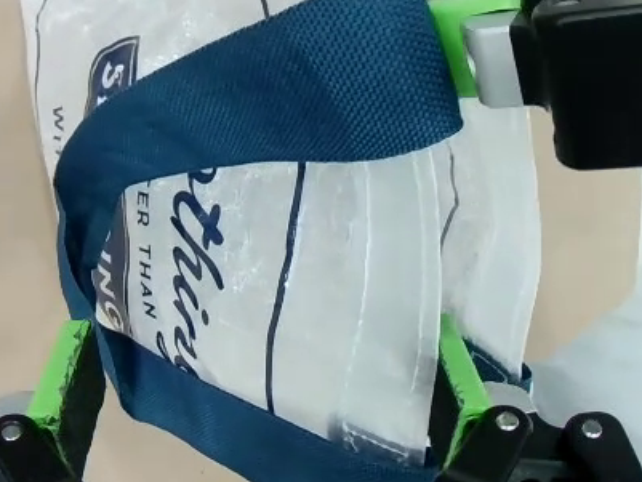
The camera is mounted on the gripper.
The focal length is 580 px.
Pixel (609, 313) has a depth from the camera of 74.7 cm.
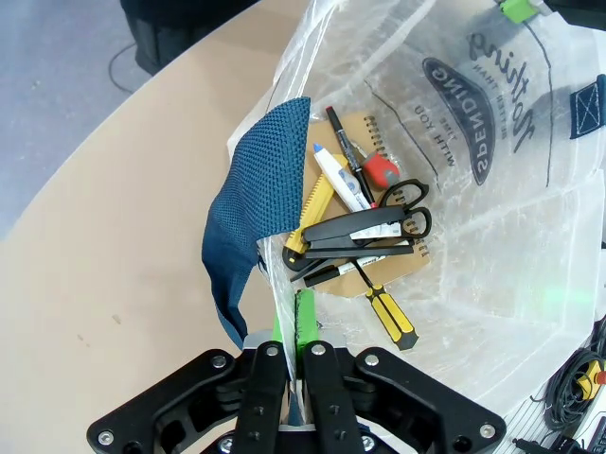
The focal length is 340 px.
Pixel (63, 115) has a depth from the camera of 107.6 cm.
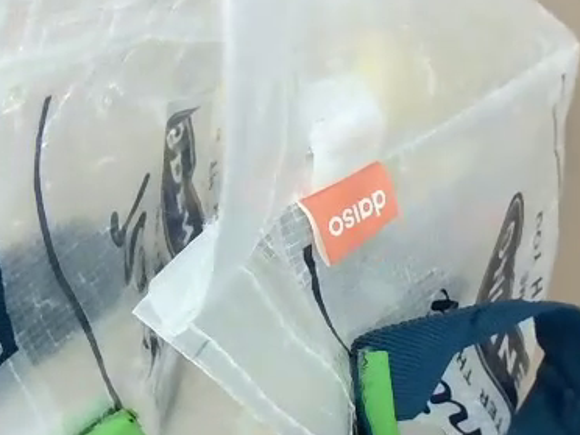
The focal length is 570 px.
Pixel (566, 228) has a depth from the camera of 34.4 cm.
